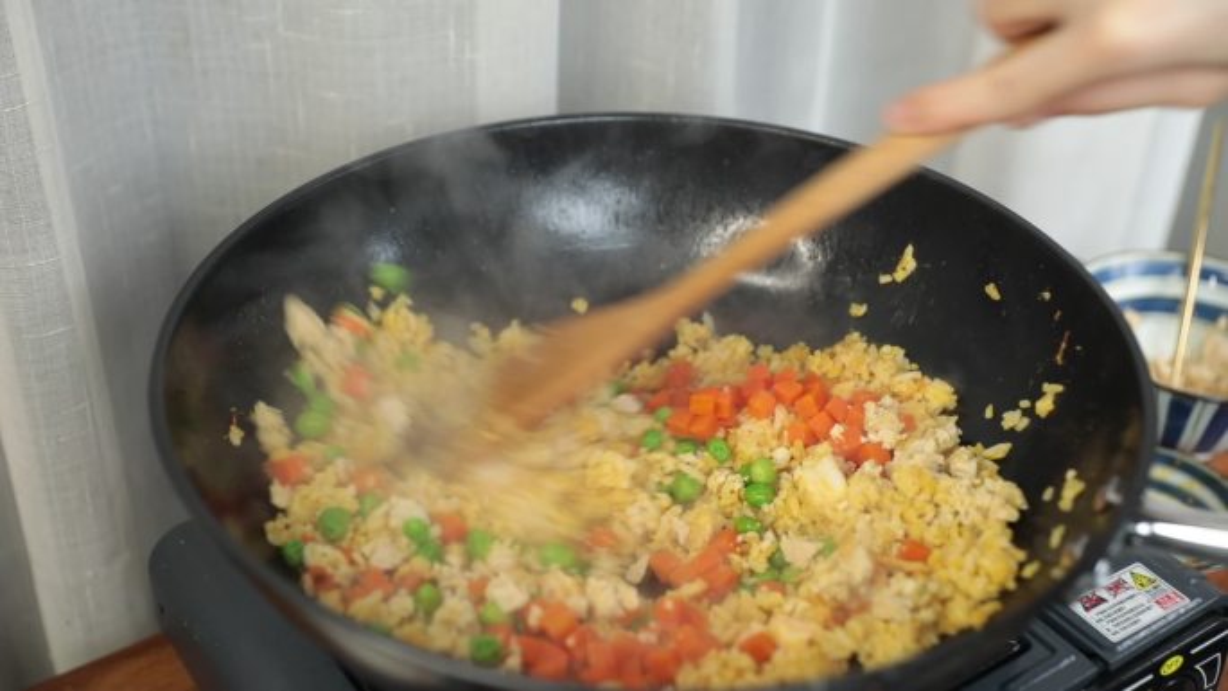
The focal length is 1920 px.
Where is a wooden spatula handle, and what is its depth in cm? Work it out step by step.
Location: (799, 216)
Edges: (659, 306), (954, 133)
Apparent size = sqrt((954 - 659)^2 + (306 - 133)^2) = 342 px
Actual size ≈ 10.9 cm
Depth = focal length * actual size / apparent size = 1920 * 10.9 / 342 = 61.2 cm
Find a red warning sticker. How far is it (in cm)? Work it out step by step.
Location: (1128, 602)
Edges: (1078, 614), (1180, 591)
Apparent size = sqrt((1180 - 1078)^2 + (614 - 591)^2) = 105 px
Actual size ≈ 3.5 cm
Depth = focal length * actual size / apparent size = 1920 * 3.5 / 105 = 64.0 cm
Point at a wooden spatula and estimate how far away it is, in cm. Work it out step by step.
Location: (693, 288)
Edges: (489, 410), (956, 133)
Apparent size = sqrt((956 - 489)^2 + (410 - 133)^2) = 543 px
Actual size ≈ 18.4 cm
Depth = focal length * actual size / apparent size = 1920 * 18.4 / 543 = 65.1 cm
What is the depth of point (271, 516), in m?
0.623
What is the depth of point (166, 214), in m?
0.688
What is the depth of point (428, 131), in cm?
70.5
